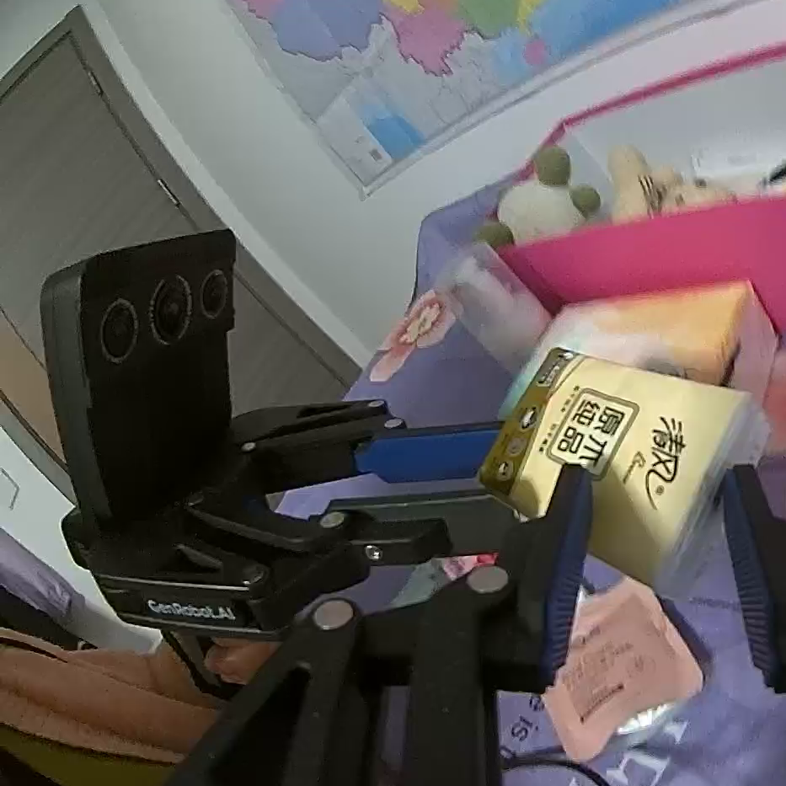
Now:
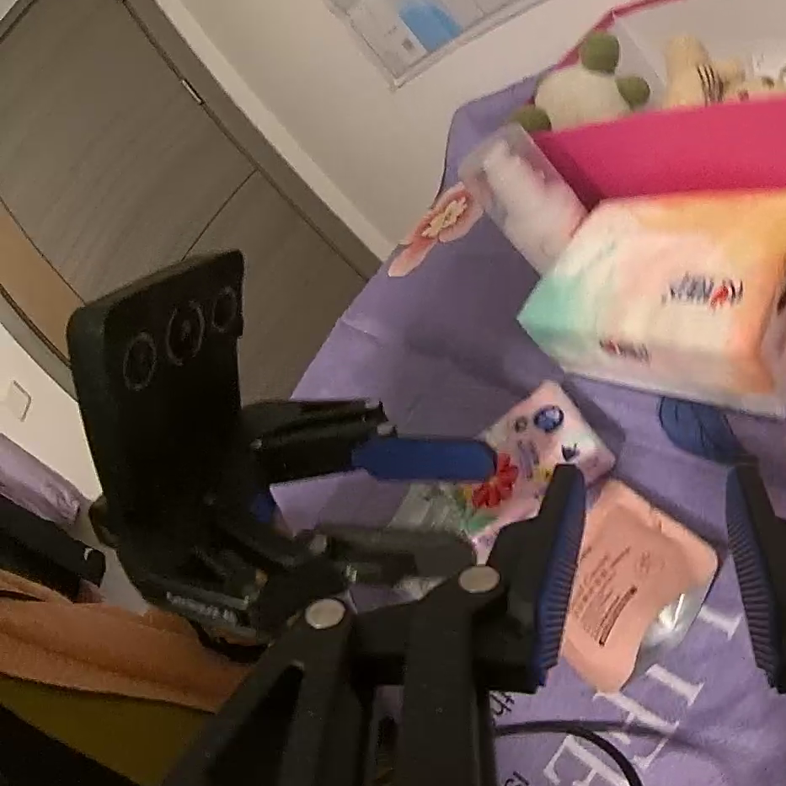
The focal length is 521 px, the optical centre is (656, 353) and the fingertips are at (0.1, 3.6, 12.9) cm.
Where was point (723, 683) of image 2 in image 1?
[706, 716]
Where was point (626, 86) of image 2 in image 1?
[579, 196]
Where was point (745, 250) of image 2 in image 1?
[689, 342]
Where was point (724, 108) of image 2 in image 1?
[664, 217]
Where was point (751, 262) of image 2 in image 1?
[695, 351]
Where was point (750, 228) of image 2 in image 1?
[692, 322]
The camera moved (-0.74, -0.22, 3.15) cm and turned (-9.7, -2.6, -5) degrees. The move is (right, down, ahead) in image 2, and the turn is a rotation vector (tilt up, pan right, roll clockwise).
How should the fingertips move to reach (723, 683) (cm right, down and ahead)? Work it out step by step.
Same point in image 1: (706, 716)
Lens distortion: too large to triangulate
Depth by eye ≈ 15.5 cm
Right of the camera ≈ 2.3 cm
Down from the camera ≈ 11.6 cm
Offset = (right, down, depth) - fingertips = (2.3, 11.6, 15.5) - (0.1, 3.6, 12.9) = (2.2, 8.0, 2.6) cm
Between the fingers? no
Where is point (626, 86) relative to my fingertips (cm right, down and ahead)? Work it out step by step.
Same point in image 1: (579, 196)
Lens distortion: too large to triangulate
Depth by eye ≈ 30.0 cm
Right of the camera ≈ -1.9 cm
Down from the camera ≈ -16.9 cm
Offset = (right, down, depth) - fingertips = (-1.9, -16.9, 30.0) - (0.1, 3.6, 12.9) = (-2.0, -20.5, 17.1) cm
Between the fingers? no
